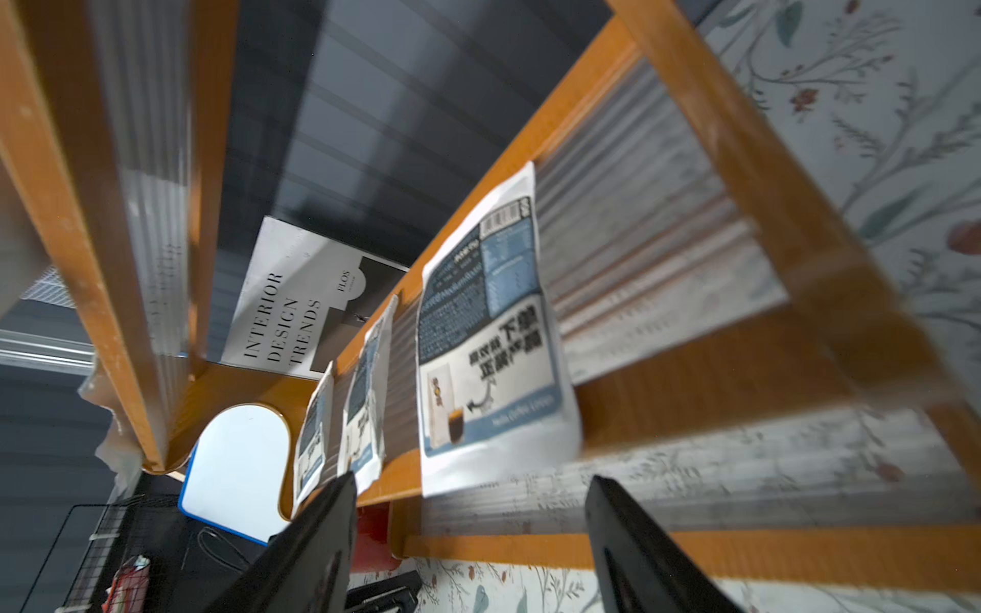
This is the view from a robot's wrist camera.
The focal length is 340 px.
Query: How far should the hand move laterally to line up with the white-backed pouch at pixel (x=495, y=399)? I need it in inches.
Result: Right: 0.3 in
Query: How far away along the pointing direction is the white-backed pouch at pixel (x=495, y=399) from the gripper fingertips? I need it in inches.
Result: 1.6 in
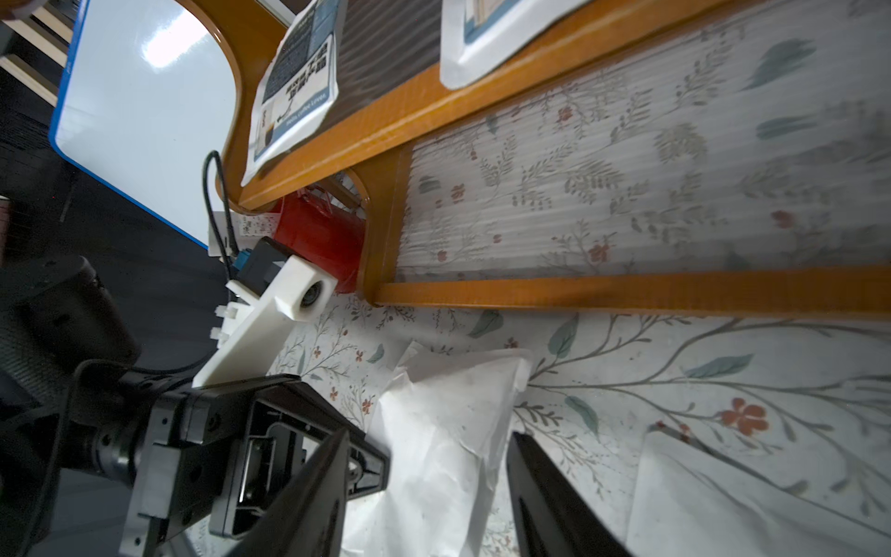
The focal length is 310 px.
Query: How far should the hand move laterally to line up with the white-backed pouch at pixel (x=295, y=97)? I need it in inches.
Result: Left: 3.1 in
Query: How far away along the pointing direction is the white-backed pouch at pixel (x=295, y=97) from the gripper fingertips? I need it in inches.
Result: 5.3 in
